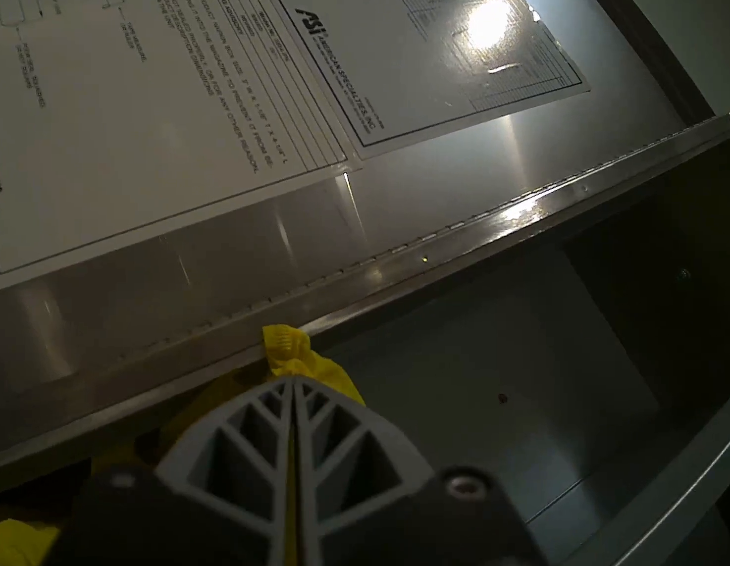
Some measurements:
<question>Estimate the camera's range to point (x=373, y=25).</question>
<answer>20.0 centimetres</answer>
<question>From point (x=373, y=25), how far is the instruction sheet located at (x=133, y=61)?</question>
<answer>10.3 centimetres</answer>
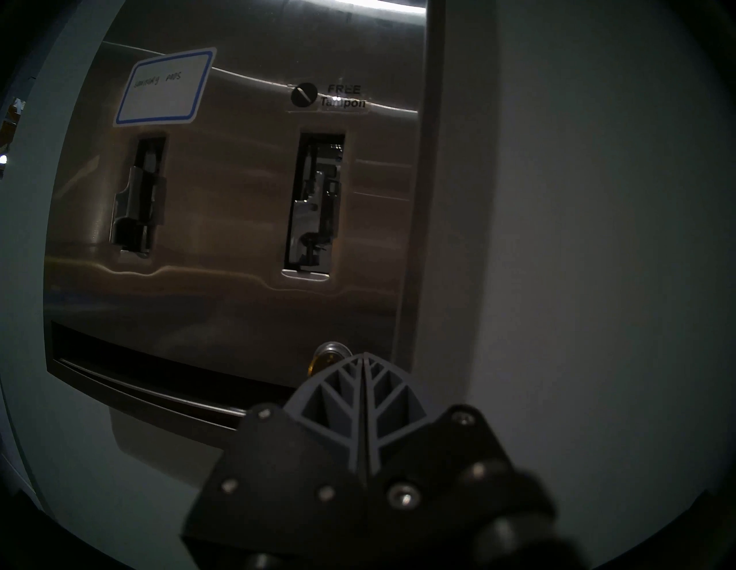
<question>Estimate the camera's range to point (x=482, y=317).</question>
<answer>22.2 centimetres</answer>
<question>From point (x=574, y=187), how far is point (x=157, y=388)?</question>
<answer>36.6 centimetres</answer>
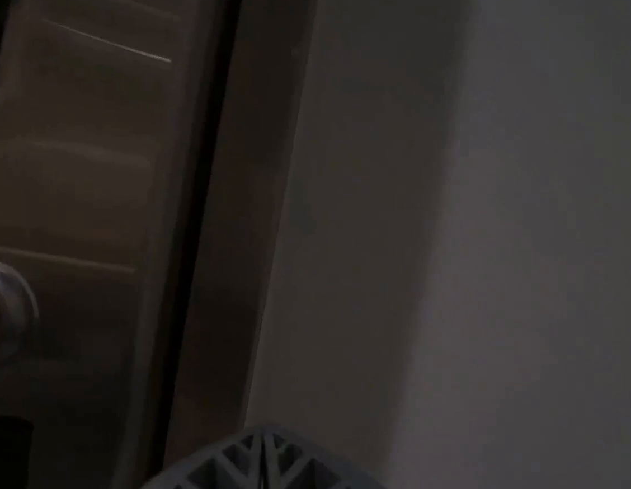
<question>Estimate the camera's range to point (x=521, y=121).</question>
<answer>18.9 centimetres</answer>
<question>From point (x=439, y=334), how far is point (x=478, y=88)?</question>
<answer>8.4 centimetres</answer>
